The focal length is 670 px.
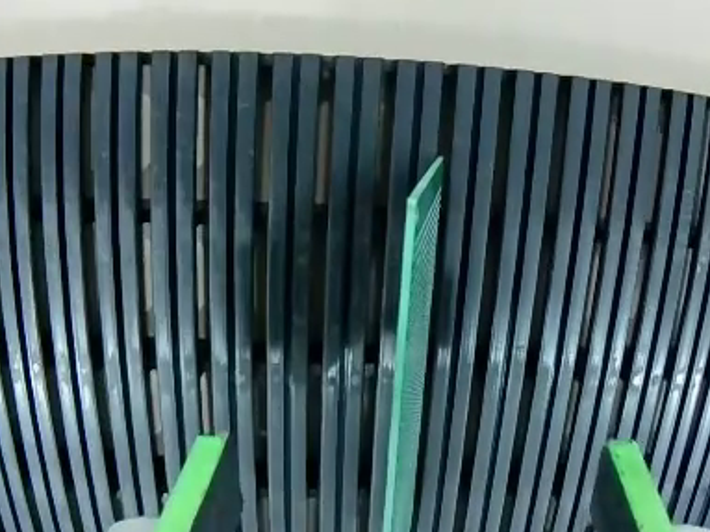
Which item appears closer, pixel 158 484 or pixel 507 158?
pixel 507 158

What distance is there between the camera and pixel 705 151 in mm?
176

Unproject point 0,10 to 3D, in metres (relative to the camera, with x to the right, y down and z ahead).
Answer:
(-0.110, -0.078, 0.174)

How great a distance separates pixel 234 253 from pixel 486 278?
7.0cm

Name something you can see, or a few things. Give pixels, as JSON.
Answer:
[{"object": "upright BCB", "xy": [414, 362]}]

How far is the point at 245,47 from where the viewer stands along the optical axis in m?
0.183

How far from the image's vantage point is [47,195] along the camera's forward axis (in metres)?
0.169

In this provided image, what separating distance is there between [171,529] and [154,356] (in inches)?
3.50

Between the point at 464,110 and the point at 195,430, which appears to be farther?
the point at 195,430

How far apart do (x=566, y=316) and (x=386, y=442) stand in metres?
0.065

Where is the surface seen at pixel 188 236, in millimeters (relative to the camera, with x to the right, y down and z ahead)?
(-45, -8, 175)

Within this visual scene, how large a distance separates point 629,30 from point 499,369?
0.113 metres

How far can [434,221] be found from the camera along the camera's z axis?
0.576 ft

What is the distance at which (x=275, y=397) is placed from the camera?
0.188m

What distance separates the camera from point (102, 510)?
0.195 m

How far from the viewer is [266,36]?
18.2cm

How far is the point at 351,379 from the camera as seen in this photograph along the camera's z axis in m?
0.188
